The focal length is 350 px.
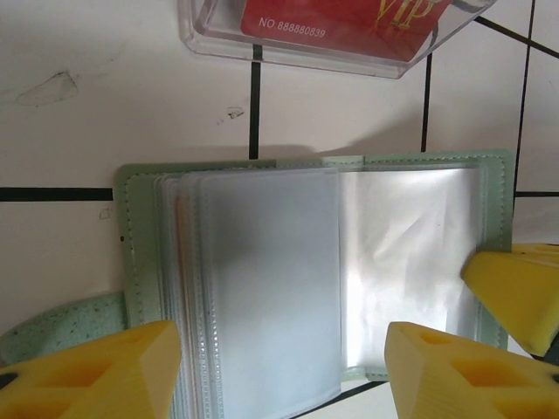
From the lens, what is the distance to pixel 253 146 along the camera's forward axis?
0.430 ft

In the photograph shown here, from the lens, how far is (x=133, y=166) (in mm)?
109

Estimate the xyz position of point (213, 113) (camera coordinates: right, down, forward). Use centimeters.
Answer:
(-2.3, -3.5, 12.2)

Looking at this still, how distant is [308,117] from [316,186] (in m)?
0.029

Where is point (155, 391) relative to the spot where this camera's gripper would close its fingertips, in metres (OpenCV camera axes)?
(-0.030, 0.007, -0.015)

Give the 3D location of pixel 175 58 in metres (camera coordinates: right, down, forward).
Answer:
(-0.034, -0.050, 0.113)

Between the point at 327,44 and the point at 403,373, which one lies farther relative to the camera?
the point at 327,44

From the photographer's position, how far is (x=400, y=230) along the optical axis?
0.482ft

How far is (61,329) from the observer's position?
0.104 m

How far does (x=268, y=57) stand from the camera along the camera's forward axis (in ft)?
0.426

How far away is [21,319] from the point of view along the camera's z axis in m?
0.099

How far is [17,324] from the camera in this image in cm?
9.9

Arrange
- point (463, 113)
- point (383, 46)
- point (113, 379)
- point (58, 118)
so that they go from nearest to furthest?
point (113, 379) < point (58, 118) < point (383, 46) < point (463, 113)

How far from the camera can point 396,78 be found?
0.166 meters

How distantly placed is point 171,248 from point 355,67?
0.109 metres

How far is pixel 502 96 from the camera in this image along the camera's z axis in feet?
0.706

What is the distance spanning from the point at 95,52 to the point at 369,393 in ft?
0.629

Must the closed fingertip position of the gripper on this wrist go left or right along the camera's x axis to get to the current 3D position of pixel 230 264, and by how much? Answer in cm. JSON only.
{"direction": "left", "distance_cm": 1.8}

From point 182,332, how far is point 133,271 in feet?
0.088

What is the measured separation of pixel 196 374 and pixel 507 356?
0.314 feet

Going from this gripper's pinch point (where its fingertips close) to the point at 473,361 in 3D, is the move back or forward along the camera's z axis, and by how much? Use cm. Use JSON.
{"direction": "back", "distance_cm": 2.3}

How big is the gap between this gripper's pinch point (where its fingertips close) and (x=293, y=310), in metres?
0.046

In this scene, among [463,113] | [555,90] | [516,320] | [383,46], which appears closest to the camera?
[516,320]

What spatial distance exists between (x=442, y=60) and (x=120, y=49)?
159 mm

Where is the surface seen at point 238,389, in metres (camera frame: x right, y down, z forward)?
(-0.015, 0.068, 0.130)

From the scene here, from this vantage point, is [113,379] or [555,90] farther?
[555,90]

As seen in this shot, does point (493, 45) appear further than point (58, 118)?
Yes
